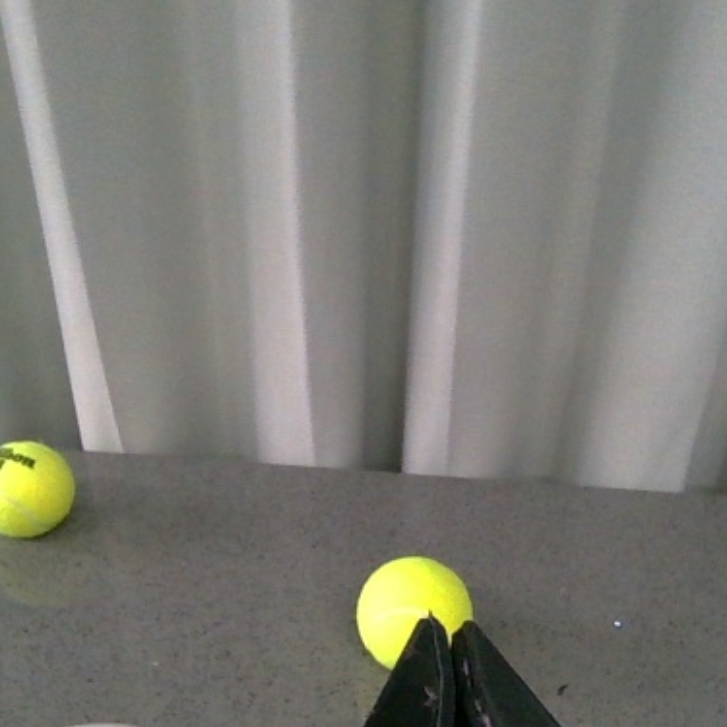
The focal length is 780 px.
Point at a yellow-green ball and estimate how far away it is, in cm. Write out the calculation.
Pixel: (24, 479)
Edges: (22, 442), (22, 536)
Apparent size = 536 − 442 = 94 px
Real size ≈ 6.5 cm
Depth = focal length × real size ÷ apparent size = 780 × 6.5 ÷ 94 = 53.9 cm
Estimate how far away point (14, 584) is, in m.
0.514
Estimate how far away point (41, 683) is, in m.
0.439
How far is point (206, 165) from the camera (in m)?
0.545
